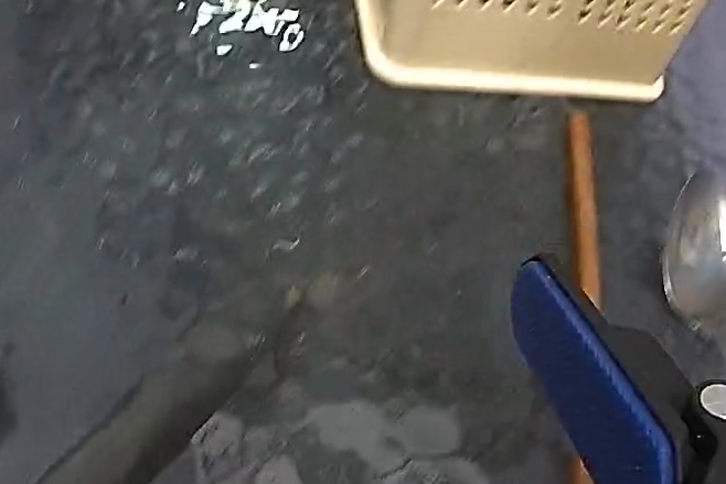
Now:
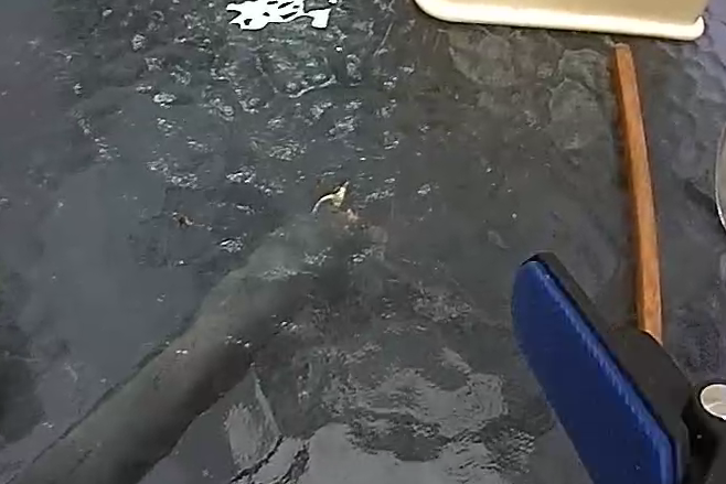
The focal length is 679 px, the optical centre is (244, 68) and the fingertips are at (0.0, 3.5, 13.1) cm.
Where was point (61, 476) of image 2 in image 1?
out of view
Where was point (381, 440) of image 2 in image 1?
[341, 478]
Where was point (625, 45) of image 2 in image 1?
[581, 110]
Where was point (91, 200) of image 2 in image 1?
[54, 241]
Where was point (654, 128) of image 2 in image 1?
[605, 198]
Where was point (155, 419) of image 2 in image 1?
[136, 449]
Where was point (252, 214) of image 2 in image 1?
[210, 266]
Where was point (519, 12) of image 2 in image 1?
[473, 76]
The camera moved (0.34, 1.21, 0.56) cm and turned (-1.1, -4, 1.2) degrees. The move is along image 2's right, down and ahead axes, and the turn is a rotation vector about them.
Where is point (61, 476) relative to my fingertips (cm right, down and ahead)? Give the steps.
In image 1: out of view, so can't triangulate
Depth by eye ≈ 12.8 cm
Right of the camera ≈ -4.1 cm
Down from the camera ≈ 9.1 cm
Offset = (right, down, depth) − fingertips = (-4.1, 9.1, 12.8) − (0.0, 3.5, 13.1) = (-4.1, 5.6, -0.3) cm
Would closing now pinch that exact spot? no
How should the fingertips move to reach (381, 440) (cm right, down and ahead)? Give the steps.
In image 1: (341, 478)
Lens distortion: too large to triangulate
Depth by eye ≈ 13.8 cm
Right of the camera ≈ 3.2 cm
Down from the camera ≈ 8.6 cm
Offset = (right, down, depth) − fingertips = (3.2, 8.6, 13.8) − (0.0, 3.5, 13.1) = (3.2, 5.1, 0.7) cm
Would closing now pinch that exact spot? no
